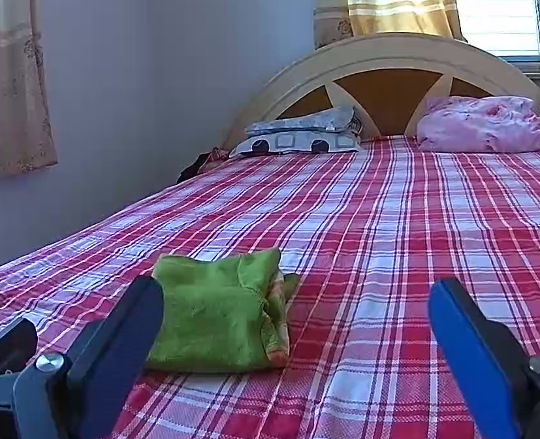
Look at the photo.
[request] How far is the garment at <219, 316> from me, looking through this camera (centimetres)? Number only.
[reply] 45
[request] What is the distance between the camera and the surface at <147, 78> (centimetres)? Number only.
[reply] 220
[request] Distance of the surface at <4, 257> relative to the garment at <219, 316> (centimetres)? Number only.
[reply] 145
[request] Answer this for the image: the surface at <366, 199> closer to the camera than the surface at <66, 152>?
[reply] Yes
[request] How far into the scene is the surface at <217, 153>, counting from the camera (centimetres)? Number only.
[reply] 204
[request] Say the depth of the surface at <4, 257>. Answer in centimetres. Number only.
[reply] 143
